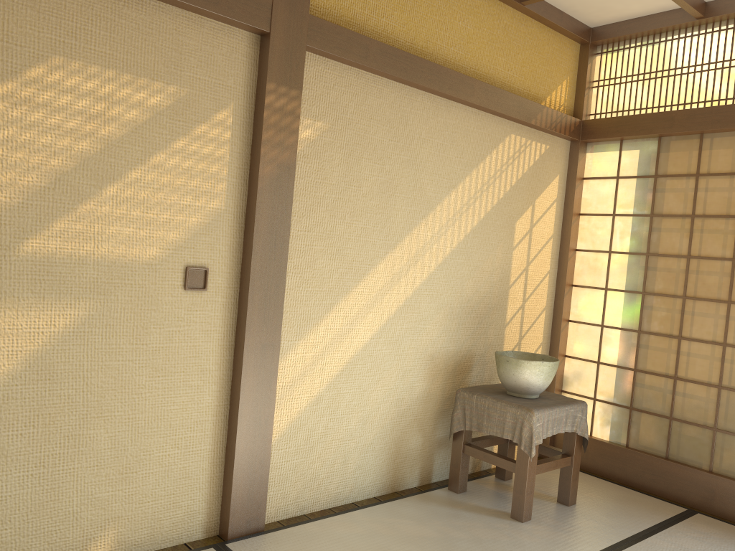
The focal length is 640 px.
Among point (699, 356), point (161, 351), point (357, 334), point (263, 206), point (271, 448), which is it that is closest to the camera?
point (161, 351)

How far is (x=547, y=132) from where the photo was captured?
4217mm

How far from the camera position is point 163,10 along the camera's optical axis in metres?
2.50

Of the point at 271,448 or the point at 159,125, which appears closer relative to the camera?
the point at 159,125

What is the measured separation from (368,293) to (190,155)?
1173 mm

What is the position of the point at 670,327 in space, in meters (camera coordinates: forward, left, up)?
(3.96, -1.88, -0.32)

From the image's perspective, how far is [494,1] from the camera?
3779mm

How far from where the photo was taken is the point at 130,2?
7.93 ft

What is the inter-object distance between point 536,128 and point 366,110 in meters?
1.43

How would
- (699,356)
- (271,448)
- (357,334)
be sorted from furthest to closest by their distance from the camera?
1. (699,356)
2. (357,334)
3. (271,448)

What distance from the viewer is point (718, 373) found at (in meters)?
3.73

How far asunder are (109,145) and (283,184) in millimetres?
743

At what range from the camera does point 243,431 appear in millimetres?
2812

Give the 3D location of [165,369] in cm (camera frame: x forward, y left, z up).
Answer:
(263, 84, -39)

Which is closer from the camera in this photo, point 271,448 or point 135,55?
point 135,55

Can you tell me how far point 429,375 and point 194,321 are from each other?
1521 mm

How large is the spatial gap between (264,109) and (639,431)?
10.1ft

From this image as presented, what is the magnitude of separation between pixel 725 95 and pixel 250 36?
282 cm

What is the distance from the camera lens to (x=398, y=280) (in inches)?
136

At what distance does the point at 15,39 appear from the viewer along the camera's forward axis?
2176 mm

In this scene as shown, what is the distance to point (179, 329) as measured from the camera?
2659 millimetres

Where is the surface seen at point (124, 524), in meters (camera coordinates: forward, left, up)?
(2.57, 0.98, -1.01)

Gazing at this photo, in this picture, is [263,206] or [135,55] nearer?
[135,55]
